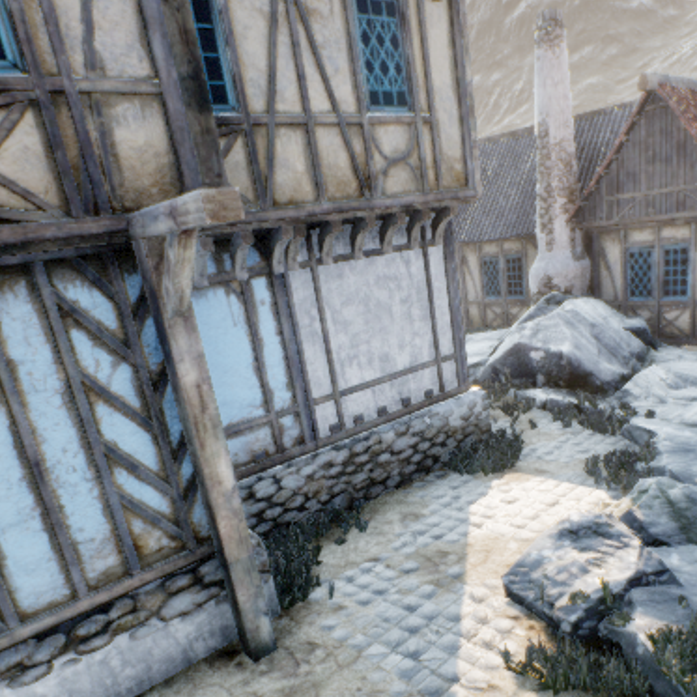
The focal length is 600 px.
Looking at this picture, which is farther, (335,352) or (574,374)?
(574,374)

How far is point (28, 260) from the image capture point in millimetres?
4872

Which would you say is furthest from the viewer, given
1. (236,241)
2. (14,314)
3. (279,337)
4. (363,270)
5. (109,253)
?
(363,270)

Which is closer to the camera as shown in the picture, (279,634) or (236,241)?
(279,634)

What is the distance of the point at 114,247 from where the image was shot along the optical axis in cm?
521

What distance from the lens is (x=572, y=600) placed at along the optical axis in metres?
4.93

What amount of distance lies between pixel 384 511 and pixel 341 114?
200 inches

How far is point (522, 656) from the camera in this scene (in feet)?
16.0

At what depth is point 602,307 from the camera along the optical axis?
46.4 ft

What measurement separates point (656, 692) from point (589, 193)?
1336 cm

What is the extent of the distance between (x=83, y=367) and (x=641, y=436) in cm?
779

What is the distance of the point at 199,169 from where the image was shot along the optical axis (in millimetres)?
5427

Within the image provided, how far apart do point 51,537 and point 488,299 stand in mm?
16321

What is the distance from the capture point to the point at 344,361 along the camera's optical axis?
849cm

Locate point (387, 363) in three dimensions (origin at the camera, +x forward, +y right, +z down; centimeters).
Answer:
(893, 61, 26)

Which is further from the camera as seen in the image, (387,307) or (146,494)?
(387,307)

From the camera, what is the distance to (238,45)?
269 inches

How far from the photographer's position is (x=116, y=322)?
527 centimetres

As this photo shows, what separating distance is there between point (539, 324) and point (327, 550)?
7.60 metres

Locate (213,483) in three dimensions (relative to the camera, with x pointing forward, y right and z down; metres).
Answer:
(5.22, -1.15, 1.19)

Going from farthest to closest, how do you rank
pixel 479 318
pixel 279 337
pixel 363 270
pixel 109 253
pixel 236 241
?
pixel 479 318
pixel 363 270
pixel 279 337
pixel 236 241
pixel 109 253

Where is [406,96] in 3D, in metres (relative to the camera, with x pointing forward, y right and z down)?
(8.12, 0.79, -3.16)

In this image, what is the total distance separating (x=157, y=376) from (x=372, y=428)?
398 centimetres
